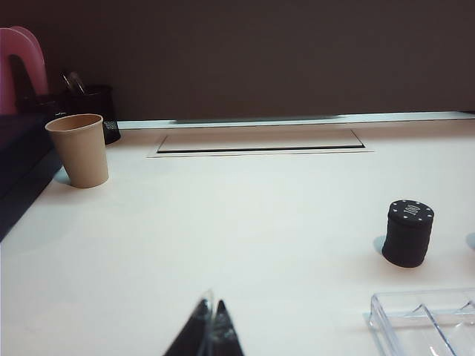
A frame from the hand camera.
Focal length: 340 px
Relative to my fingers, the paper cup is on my left.
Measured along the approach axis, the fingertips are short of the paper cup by 0.36 m.
